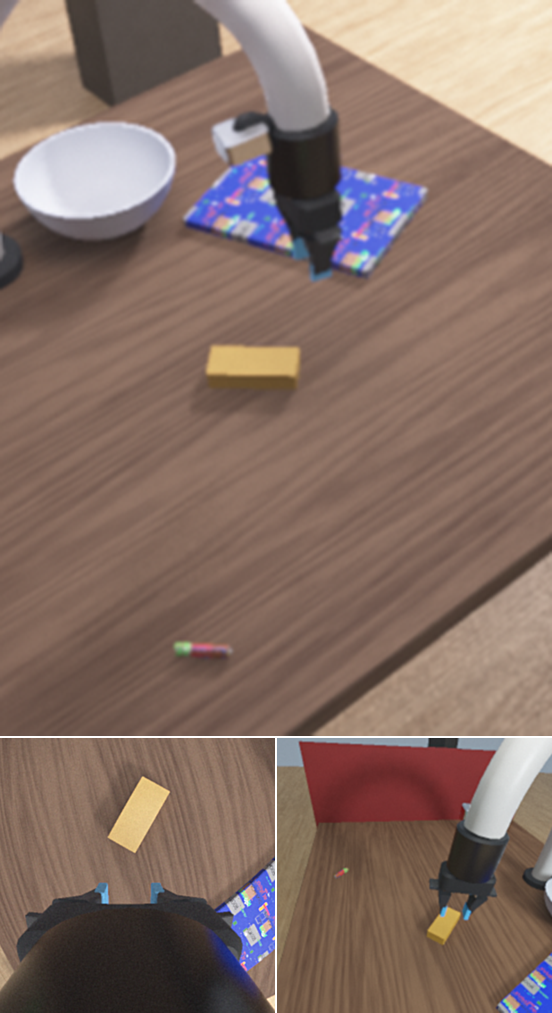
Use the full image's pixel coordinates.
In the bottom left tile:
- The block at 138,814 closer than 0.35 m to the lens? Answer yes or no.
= yes
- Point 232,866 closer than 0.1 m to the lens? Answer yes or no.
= no
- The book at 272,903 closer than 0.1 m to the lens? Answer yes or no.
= no
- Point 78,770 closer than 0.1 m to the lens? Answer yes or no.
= no
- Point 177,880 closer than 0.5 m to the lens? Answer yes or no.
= yes
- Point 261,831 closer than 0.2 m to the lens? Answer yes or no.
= no
